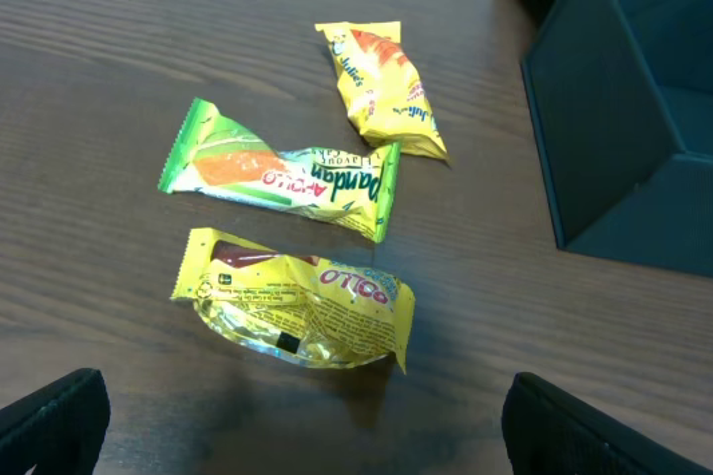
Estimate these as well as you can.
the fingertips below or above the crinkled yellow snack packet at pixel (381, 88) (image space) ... below
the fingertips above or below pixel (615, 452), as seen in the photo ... above
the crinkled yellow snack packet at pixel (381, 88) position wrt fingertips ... 4.8 cm to the right, 3.9 cm up and 20.6 cm forward
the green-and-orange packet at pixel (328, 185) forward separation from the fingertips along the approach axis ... 14.3 cm
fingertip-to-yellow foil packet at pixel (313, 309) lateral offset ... 0.5 cm to the right
